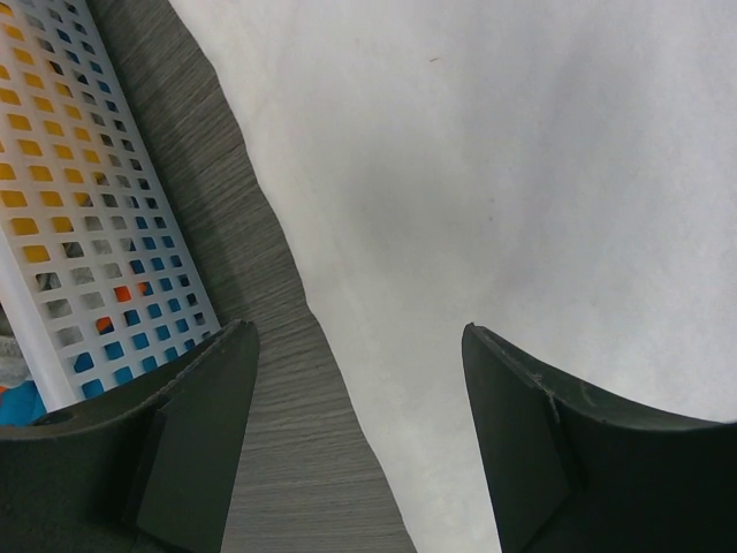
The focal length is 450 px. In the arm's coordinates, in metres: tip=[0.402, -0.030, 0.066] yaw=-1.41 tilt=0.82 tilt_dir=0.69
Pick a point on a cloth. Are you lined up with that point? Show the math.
Cloth: pixel (508, 166)
Spot straight below the gripper: (418, 300)
Offset right in the picture ≈ 0.034 m
Offset up in the picture ≈ 0.055 m
Picture right, in the arm's axes = (cos(yaw), sin(yaw)) = (cos(-1.41), sin(-1.41)) = (0.160, -0.987)
Picture up, in the arm's axes = (-sin(yaw), cos(yaw)) = (0.987, 0.160)
Move = offset right × picture right + offset up × picture up = 0.034 × (0.160, -0.987) + 0.055 × (0.987, 0.160) = (0.060, -0.025) m
New position = tip + move = (0.402, -0.030) + (0.060, -0.025) = (0.462, -0.055) m
Distance to move = √(0.060² + (-0.025)²) = 0.065 m
Lined up (within 0.02 m)? 0.065 ≥ 0.02, so no
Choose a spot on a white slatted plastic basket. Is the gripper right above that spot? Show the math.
White slatted plastic basket: pixel (104, 298)
Spot straight below the gripper: (418, 300)
Offset right in the picture ≈ -0.103 m
Offset up in the picture ≈ 0.006 m
Picture right, in the arm's axes = (cos(yaw), sin(yaw)) = (cos(-1.41), sin(-1.41)) = (0.160, -0.987)
Picture up, in the arm's axes = (-sin(yaw), cos(yaw)) = (0.987, 0.160)
Move = offset right × picture right + offset up × picture up = -0.103 × (0.160, -0.987) + 0.006 × (0.987, 0.160) = (-0.011, 0.103) m
New position = tip + move = (0.402, -0.030) + (-0.011, 0.103) = (0.391, 0.073) m
Distance to move = √((-0.011)² + 0.103²) = 0.104 m
Lined up (within 0.02 m)? 0.104 ≥ 0.02, so no
